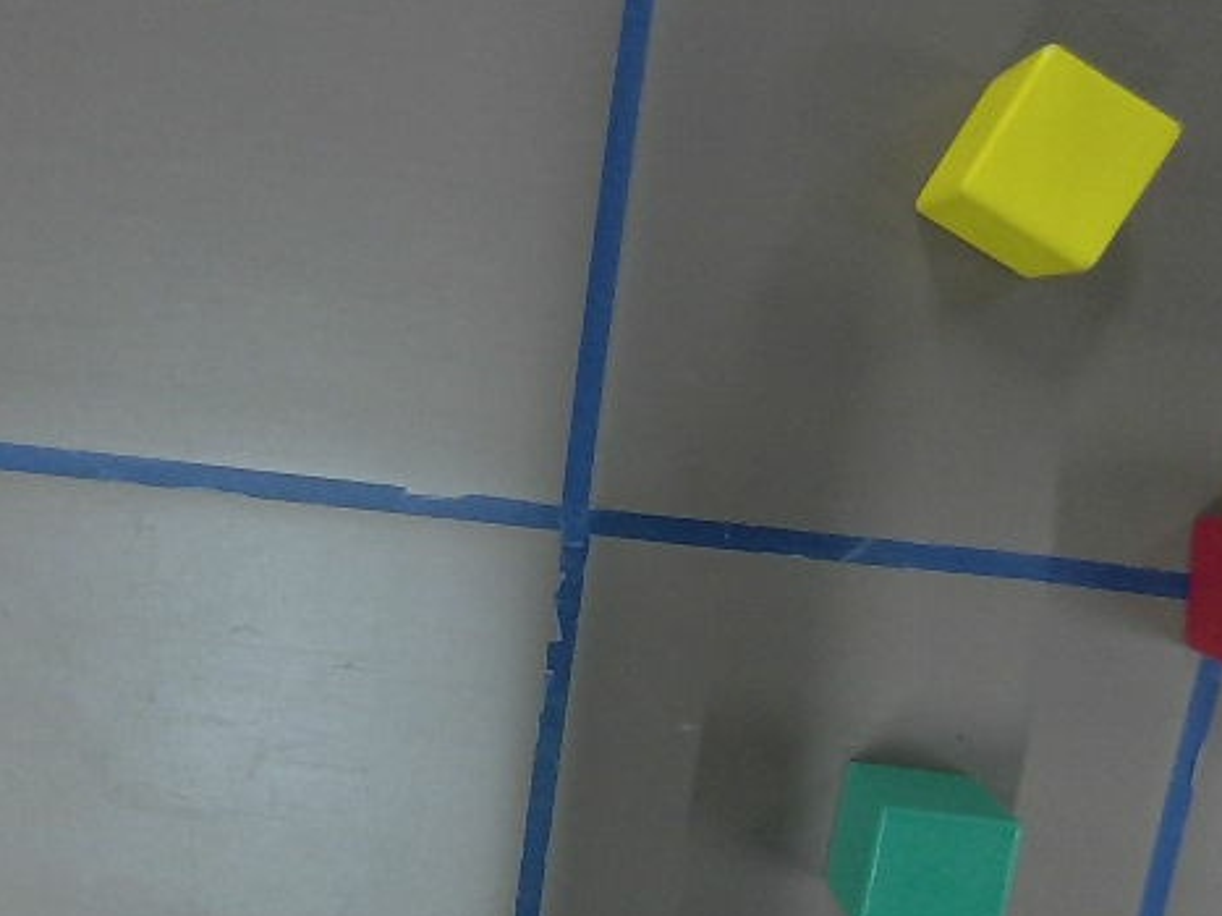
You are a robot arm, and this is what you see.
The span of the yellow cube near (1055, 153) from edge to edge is 0.057m.
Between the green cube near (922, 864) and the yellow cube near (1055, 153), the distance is 0.231m.
